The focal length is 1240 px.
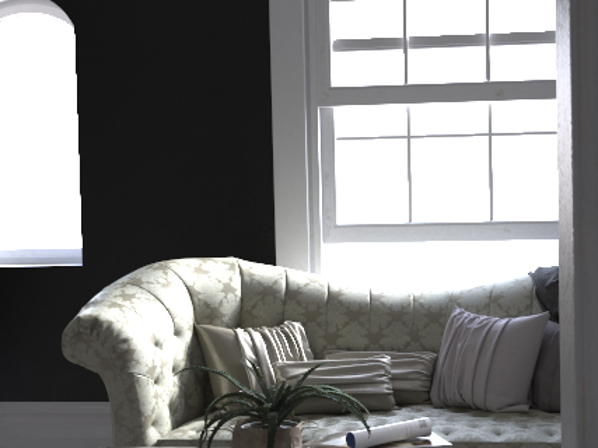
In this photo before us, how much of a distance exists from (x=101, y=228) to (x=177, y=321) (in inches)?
58.7

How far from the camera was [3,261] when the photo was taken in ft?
24.4

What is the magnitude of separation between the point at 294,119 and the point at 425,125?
682 millimetres

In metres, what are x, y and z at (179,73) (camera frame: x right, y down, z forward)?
(-0.63, -0.81, 6.86)

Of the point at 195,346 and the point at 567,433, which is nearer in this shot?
the point at 567,433

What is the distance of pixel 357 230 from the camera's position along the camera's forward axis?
6570 mm

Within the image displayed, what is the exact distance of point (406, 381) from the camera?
5.64m

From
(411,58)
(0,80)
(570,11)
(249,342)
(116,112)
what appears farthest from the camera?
(0,80)

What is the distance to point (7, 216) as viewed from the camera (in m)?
7.48

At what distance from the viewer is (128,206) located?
694 centimetres

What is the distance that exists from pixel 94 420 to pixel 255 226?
1.41 metres

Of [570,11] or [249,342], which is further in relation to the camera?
[249,342]

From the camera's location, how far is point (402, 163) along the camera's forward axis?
6.54 m

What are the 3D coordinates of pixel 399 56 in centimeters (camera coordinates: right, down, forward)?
(53, -87, 648)

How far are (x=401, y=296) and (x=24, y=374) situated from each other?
7.70ft

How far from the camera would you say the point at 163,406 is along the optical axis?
532 cm

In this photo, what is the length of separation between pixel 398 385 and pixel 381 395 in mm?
186

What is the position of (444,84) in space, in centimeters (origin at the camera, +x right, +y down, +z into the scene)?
(75, -72, 640)

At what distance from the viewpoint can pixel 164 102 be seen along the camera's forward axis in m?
6.88

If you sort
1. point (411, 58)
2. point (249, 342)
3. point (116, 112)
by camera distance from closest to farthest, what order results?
point (249, 342) → point (411, 58) → point (116, 112)

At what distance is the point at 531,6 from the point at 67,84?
2.74 meters

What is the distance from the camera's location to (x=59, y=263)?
7361 millimetres

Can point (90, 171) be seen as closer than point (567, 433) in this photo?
No
